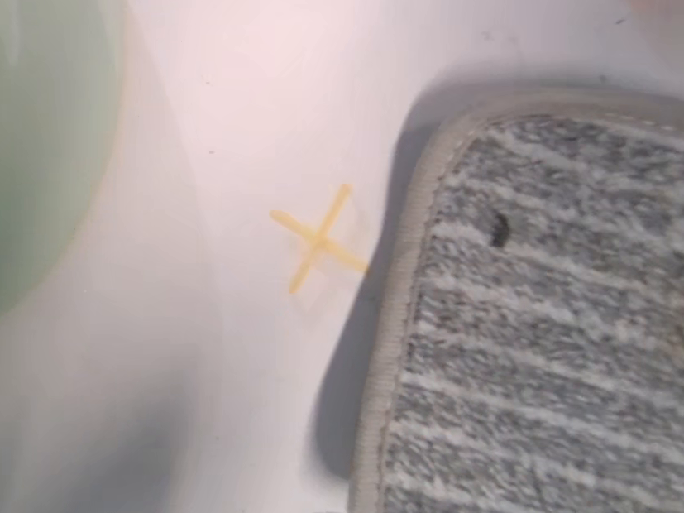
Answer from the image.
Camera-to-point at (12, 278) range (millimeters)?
169
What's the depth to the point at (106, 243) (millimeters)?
166
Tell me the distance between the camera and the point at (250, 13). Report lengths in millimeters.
159
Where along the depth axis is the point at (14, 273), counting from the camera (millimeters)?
169
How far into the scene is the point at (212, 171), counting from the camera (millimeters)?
163
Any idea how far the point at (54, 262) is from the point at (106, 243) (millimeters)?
20
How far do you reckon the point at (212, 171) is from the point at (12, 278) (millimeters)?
78
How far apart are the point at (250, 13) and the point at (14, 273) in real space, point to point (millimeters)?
111
